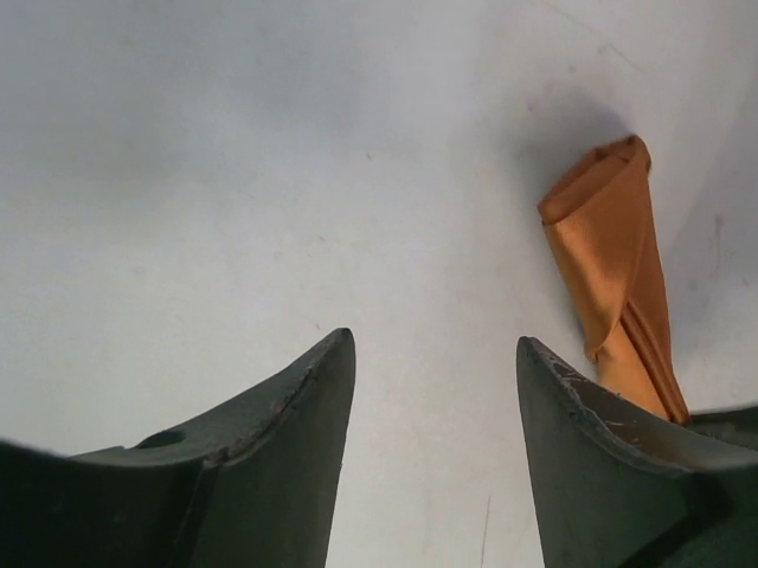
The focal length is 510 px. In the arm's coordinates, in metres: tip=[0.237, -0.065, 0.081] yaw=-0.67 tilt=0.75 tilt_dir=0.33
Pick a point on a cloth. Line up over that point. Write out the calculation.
Cloth: at (596, 213)
Where the gripper would land: (354, 286)
Error right in the picture ~ 0.104 m
Error up in the picture ~ 0.026 m
Picture right, in the arm's axes = (cos(yaw), sin(yaw)) = (cos(-0.67), sin(-0.67)) = (0.784, -0.621)
Picture up, in the arm's axes = (-sin(yaw), cos(yaw)) = (0.621, 0.784)
Move = error right * picture right + error up * picture up = 0.104 * (0.784, -0.621) + 0.026 * (0.621, 0.784) = (0.098, -0.044) m
New position = tip + move = (0.237, -0.065) + (0.098, -0.044) = (0.335, -0.109) m
Length of the move = sqrt(0.098**2 + (-0.044)**2) = 0.107 m
Already lined up (within 0.02 m)? 0.107 >= 0.02, so no
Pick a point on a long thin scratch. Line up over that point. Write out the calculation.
Long thin scratch: at (488, 496)
Where the gripper would land: (354, 286)
Error right in the picture ~ 0.071 m
Error up in the picture ~ -0.133 m
Picture right, in the arm's axes = (cos(yaw), sin(yaw)) = (cos(-0.67), sin(-0.67)) = (0.784, -0.621)
Picture up, in the arm's axes = (-sin(yaw), cos(yaw)) = (0.621, 0.784)
Move = error right * picture right + error up * picture up = 0.071 * (0.784, -0.621) + (-0.133) * (0.621, 0.784) = (-0.027, -0.148) m
New position = tip + move = (0.237, -0.065) + (-0.027, -0.148) = (0.210, -0.213) m
Length of the move = sqrt((-0.027)**2 + (-0.148)**2) = 0.150 m
Already lined up (within 0.02 m)? 0.150 >= 0.02, so no
